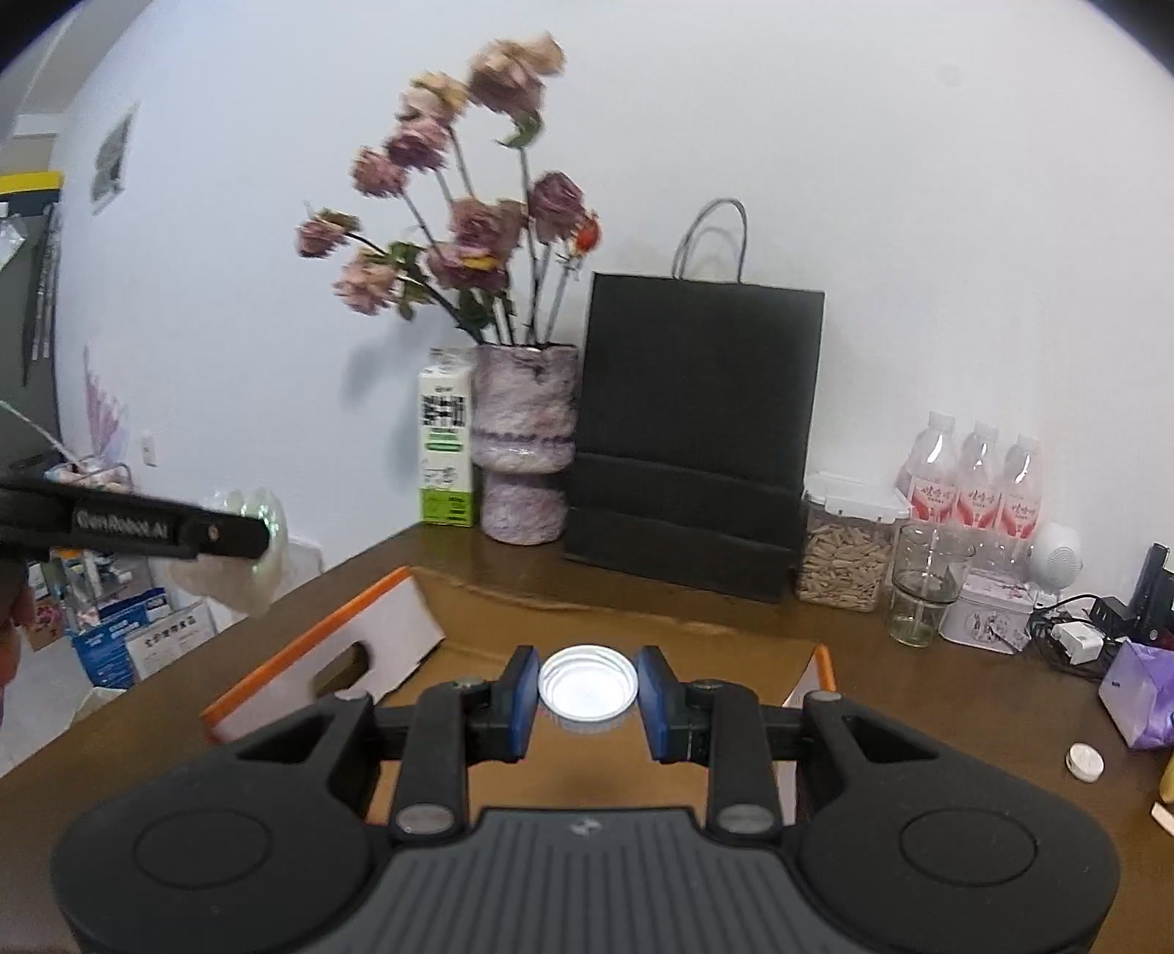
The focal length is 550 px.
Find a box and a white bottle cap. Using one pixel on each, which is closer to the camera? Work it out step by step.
Box: pixel (446, 382), depth: about 66.3 cm
White bottle cap: pixel (585, 684), depth: about 12.9 cm
Comparison: 12.9 < 66.3
Answer: white bottle cap
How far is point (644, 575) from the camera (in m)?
0.619
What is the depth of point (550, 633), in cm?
41.7
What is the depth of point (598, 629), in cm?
40.3
